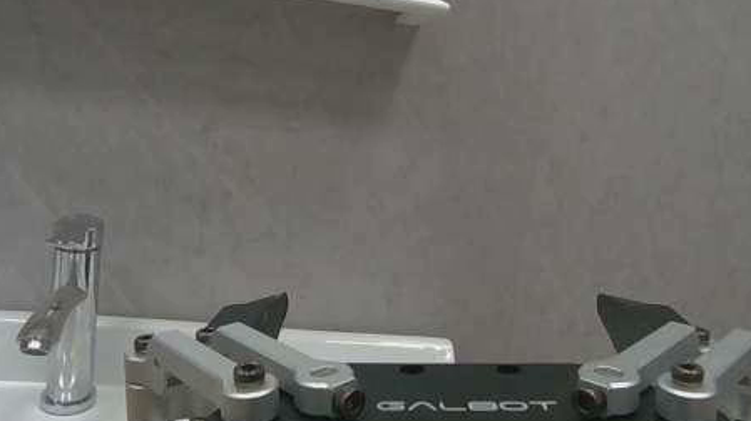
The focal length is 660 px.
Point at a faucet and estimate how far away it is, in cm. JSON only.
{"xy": [57, 331], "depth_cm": 55.3}
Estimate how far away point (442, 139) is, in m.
0.778
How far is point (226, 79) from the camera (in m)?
0.719
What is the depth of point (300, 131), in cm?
74.2
